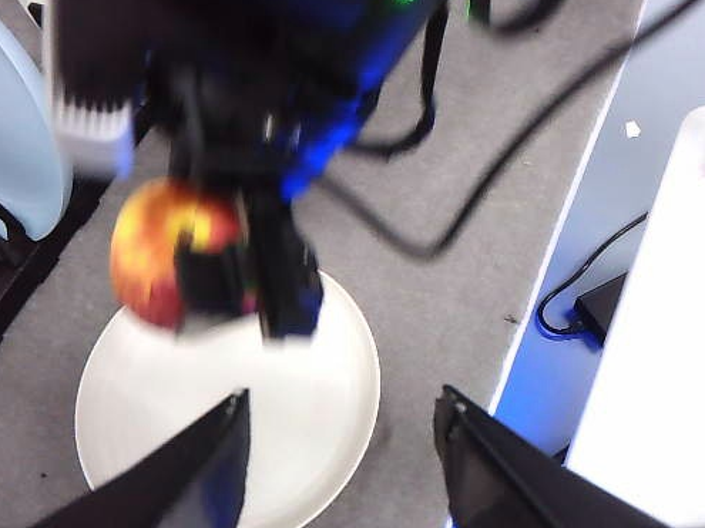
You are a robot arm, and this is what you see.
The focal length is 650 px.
Does the apple seen at [163, 251] lie closer than 6 cm to the tips of the claw? Format: JSON -> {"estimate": false}
From the tips of the fingers, how far is it to the plate seen at [291, 427] (cm)? Format: JSON -> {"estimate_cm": 30.0}
